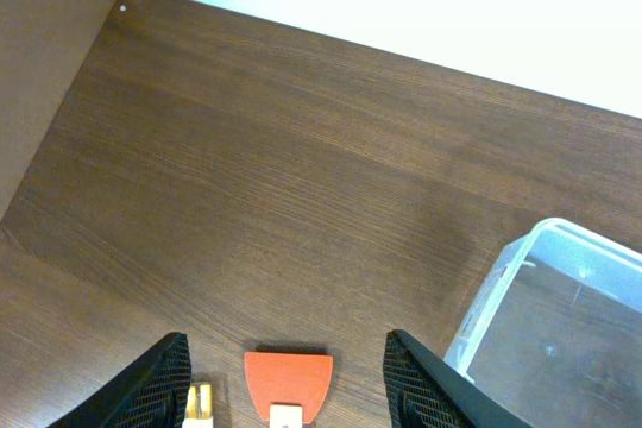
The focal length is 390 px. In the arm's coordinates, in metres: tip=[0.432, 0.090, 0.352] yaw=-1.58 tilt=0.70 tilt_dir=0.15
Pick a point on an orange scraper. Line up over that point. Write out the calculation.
Orange scraper: at (287, 376)
Going straight down, the gripper lands at: (330, 317)
Gap right in the image ≈ -0.047 m
Gap up in the image ≈ -0.062 m
Image right, in the arm's axes = (cos(yaw), sin(yaw)) = (cos(-1.58), sin(-1.58)) = (-0.009, -1.000)
Image up, in the arm's axes = (-sin(yaw), cos(yaw)) = (1.000, -0.009)
Move = gap right · image right + gap up · image up = -0.047 · (-0.009, -1.000) + (-0.062) · (1.000, -0.009) = (-0.062, 0.048) m
New position = tip + move = (0.432, 0.090) + (-0.062, 0.048) = (0.370, 0.138) m
Length of the move = √((-0.062)² + 0.048²) = 0.078 m
Lined up before moving (within 0.02 m)? 0.078 ≥ 0.02, so no
